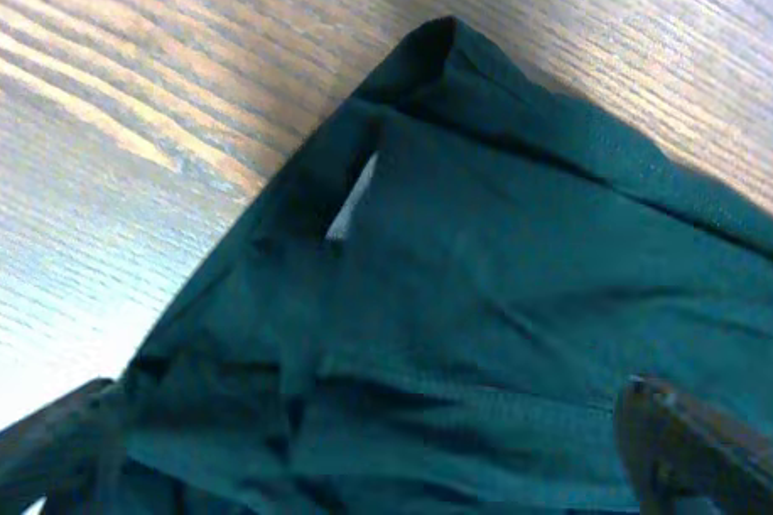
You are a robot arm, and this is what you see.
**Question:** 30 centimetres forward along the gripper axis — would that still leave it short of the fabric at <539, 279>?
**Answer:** no

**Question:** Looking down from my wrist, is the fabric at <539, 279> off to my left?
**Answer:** no

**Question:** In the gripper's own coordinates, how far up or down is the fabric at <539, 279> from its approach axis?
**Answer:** down by 6.7 centimetres

